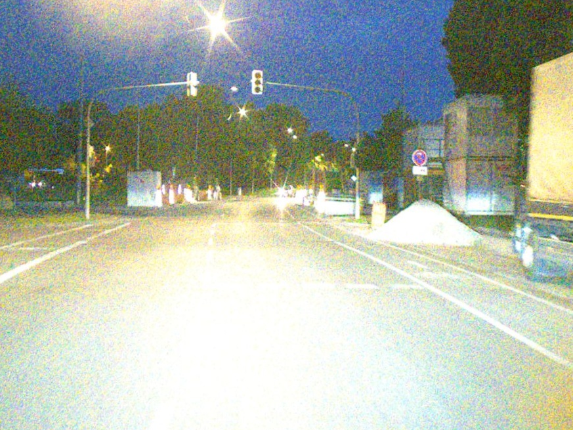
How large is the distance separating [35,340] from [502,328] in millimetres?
5093

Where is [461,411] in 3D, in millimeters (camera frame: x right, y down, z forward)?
(1219, 1311, 7394)

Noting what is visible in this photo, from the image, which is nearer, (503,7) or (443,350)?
(443,350)

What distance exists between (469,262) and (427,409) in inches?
624

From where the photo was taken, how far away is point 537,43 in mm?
39590

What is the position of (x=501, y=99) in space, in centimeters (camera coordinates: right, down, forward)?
(1007, -514, 4917)

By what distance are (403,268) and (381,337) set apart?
9.26 meters

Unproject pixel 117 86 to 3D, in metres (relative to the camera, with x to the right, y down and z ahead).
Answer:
(-7.76, -5.61, 48.86)

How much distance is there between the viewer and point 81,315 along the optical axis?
13054 millimetres

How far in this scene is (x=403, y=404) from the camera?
25.0 ft

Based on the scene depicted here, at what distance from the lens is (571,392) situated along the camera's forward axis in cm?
809

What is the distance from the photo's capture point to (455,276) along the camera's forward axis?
19070 mm

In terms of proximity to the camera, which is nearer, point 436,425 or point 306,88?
point 436,425

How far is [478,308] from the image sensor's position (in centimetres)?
1388

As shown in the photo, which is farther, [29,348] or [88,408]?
[29,348]

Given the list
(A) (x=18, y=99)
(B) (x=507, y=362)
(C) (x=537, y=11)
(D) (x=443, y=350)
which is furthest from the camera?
(A) (x=18, y=99)

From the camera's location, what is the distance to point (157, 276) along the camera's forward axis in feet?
61.4

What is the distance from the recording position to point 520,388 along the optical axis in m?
8.35

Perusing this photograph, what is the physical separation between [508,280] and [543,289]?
4.09 feet

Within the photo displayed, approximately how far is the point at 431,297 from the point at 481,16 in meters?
45.4

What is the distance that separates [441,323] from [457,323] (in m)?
0.19

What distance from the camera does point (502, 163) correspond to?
49.3 metres

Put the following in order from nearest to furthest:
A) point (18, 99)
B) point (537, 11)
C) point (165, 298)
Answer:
1. point (165, 298)
2. point (537, 11)
3. point (18, 99)
